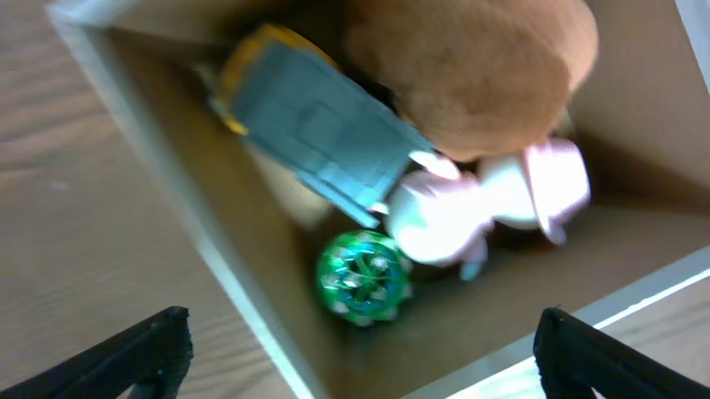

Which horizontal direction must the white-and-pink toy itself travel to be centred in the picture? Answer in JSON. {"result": "left"}
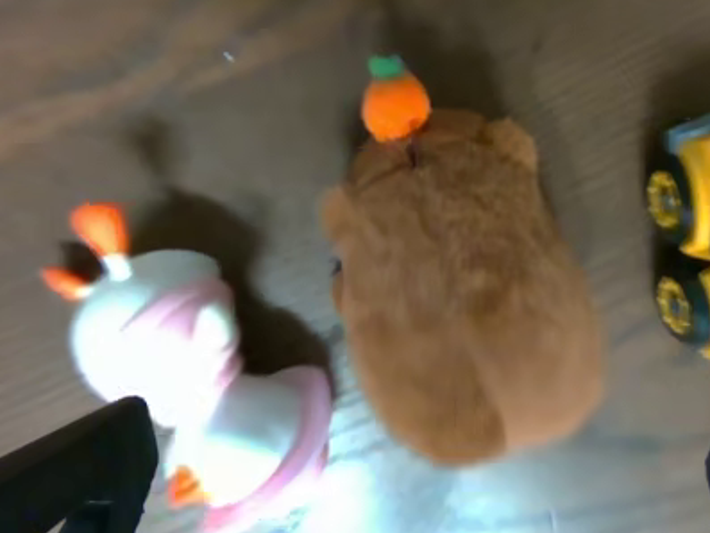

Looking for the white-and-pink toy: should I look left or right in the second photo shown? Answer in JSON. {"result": "left"}
